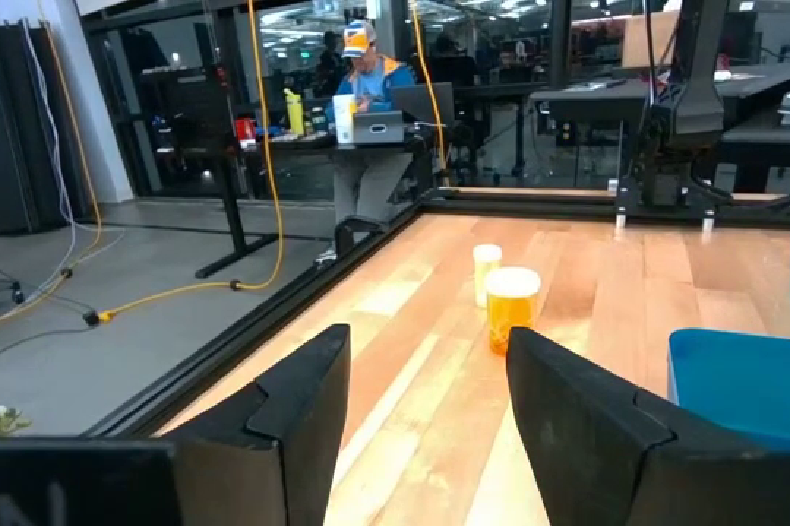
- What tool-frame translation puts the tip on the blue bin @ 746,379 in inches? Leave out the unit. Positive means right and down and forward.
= [8.4, 4.3, 6.1]
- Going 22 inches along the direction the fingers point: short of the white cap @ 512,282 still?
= No
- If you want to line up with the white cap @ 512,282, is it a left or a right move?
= right
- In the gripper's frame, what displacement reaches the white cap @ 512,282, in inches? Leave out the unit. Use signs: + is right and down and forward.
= [3.6, 3.5, 10.5]
